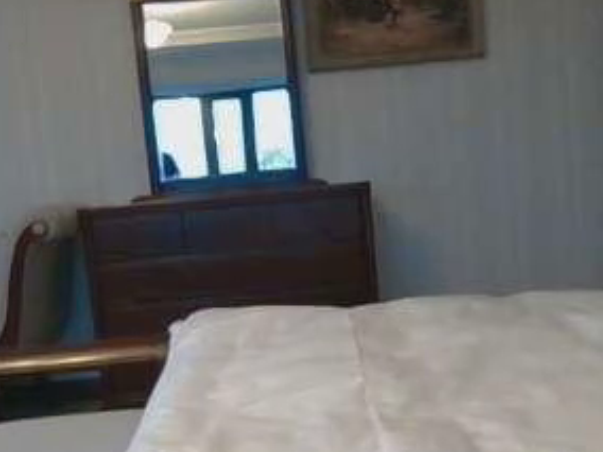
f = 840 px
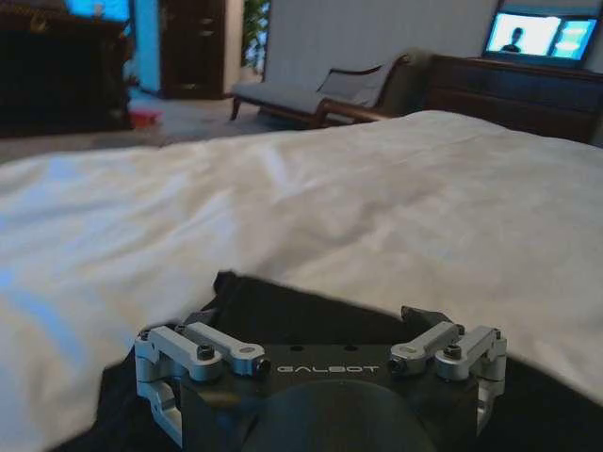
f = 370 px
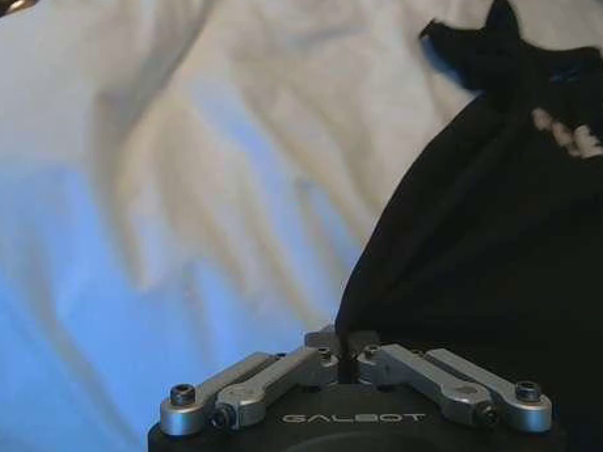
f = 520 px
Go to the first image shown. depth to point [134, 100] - 12.3ft.
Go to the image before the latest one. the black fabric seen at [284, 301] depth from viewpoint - 0.8ft.
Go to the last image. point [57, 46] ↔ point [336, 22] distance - 0.9ft.
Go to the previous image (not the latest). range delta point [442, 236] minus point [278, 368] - 0.9ft.
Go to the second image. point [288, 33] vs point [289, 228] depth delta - 12.0ft.
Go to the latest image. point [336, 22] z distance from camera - 1.6ft.
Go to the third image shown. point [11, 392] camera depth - 0.8ft.
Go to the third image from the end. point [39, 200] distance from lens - 12.4ft.
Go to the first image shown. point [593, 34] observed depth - 12.6ft.
